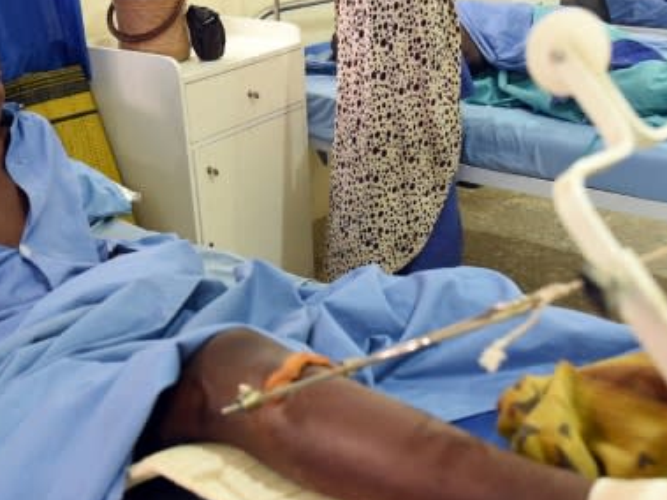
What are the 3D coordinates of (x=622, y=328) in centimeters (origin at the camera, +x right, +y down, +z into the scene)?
(45, 12, 135)

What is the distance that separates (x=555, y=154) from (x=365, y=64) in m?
0.58

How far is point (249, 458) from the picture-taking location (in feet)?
3.27

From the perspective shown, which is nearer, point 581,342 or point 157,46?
point 581,342

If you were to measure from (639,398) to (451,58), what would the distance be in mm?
1656

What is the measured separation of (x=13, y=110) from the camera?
5.85 ft

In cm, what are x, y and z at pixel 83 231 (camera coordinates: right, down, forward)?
(-47, -3, 169)

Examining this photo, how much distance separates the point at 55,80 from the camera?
2397mm

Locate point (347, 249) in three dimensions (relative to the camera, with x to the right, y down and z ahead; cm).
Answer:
(4, 0, 248)

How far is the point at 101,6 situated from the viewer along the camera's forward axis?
8.83 feet

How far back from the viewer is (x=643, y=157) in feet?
7.38

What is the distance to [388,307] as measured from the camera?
4.69 feet

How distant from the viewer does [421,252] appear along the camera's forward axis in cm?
246

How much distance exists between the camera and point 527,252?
302cm

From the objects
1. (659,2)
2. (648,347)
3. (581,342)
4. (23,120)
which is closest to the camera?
(648,347)

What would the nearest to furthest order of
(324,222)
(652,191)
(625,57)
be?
1. (652,191)
2. (625,57)
3. (324,222)

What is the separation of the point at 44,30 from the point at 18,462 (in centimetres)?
160

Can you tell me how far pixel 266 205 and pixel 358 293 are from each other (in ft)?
4.08

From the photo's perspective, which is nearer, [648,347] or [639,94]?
[648,347]

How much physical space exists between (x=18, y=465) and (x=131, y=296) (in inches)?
12.9

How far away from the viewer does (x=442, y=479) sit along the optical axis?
0.81m

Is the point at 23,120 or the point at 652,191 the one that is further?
the point at 652,191

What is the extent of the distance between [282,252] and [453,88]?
2.43 feet
